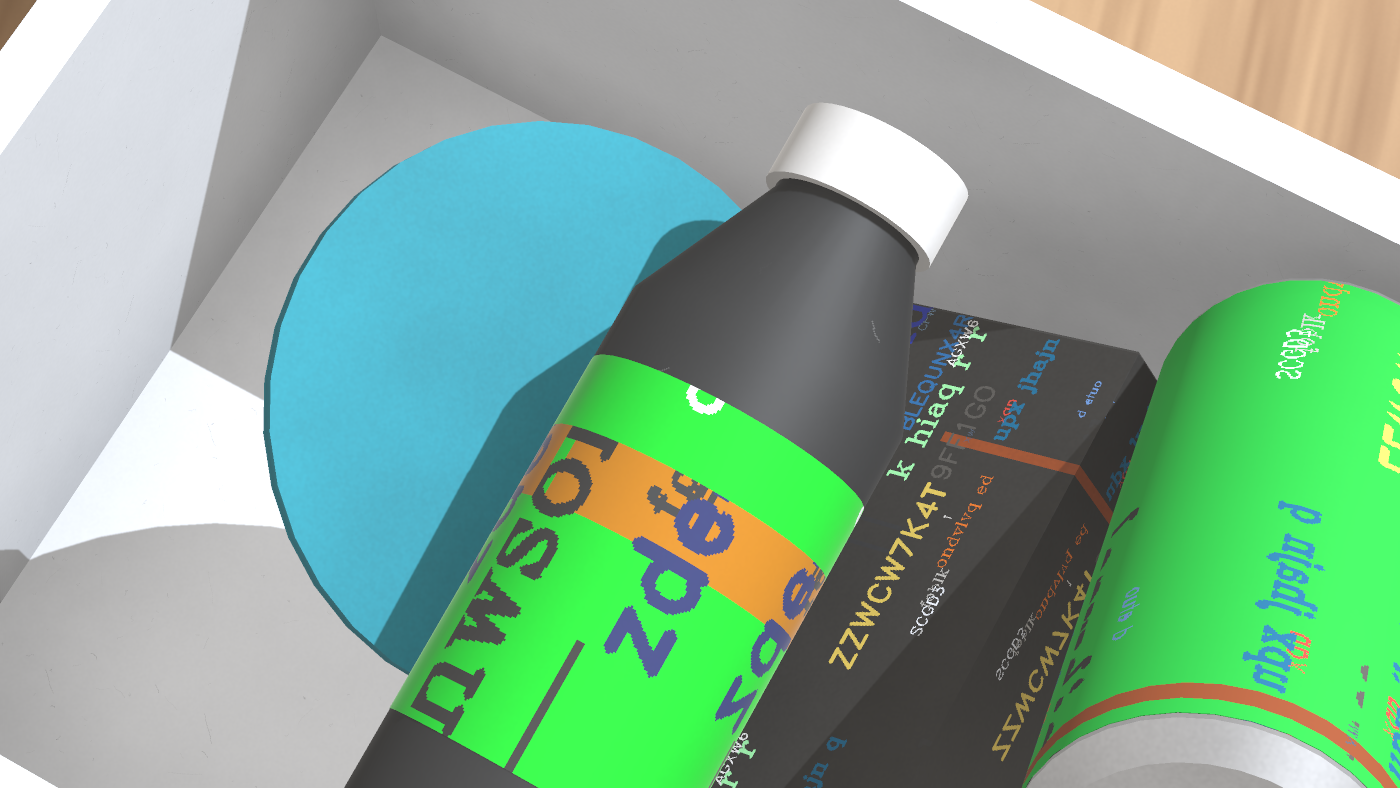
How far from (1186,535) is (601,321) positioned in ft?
0.381

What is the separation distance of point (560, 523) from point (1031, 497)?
89mm

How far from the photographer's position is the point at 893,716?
43.9 centimetres

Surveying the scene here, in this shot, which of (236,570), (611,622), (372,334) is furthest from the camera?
(236,570)

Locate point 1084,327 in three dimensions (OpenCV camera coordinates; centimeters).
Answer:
(7.5, -1.3, 52.6)

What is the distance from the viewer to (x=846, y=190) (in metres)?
0.421

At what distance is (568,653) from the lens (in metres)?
0.397

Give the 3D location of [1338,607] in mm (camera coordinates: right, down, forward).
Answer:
(86, 29, 364)

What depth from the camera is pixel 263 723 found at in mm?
527

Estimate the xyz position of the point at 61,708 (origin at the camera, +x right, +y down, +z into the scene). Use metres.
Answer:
(-0.124, 0.061, 0.527)

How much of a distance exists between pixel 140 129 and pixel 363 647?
11.3cm

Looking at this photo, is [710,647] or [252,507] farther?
[252,507]

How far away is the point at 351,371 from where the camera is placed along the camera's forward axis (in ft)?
1.426

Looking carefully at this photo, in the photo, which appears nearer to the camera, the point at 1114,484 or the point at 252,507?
the point at 1114,484

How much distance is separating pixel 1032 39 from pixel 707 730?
0.129 metres

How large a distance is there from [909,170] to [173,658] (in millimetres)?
194

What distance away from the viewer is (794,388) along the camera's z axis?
0.406 metres

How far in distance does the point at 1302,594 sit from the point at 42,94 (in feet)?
0.716

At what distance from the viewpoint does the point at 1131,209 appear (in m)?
0.474

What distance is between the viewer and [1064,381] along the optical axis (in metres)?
0.461

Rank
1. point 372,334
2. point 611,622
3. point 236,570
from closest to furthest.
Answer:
point 611,622 < point 372,334 < point 236,570

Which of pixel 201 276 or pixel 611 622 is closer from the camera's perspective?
pixel 611 622

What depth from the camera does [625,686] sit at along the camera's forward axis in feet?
1.302
